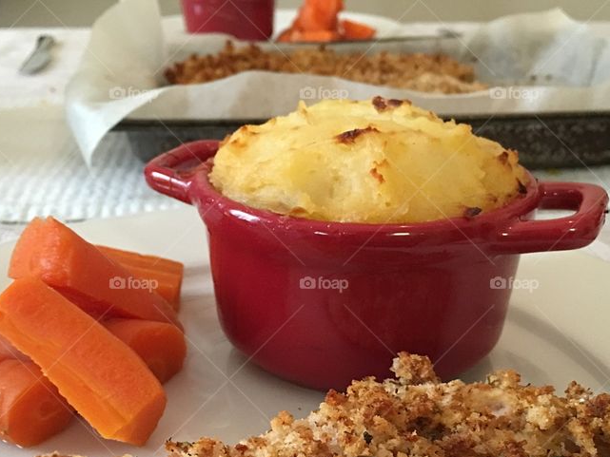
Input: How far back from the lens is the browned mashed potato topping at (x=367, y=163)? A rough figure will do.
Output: 33 centimeters
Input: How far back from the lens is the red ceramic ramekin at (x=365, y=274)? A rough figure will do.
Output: 33 centimeters
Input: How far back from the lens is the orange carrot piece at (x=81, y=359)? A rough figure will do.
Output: 33 centimeters
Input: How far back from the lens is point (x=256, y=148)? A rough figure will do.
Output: 35 centimeters
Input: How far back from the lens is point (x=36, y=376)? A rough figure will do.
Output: 33 centimeters
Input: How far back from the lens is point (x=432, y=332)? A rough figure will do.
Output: 34 centimeters
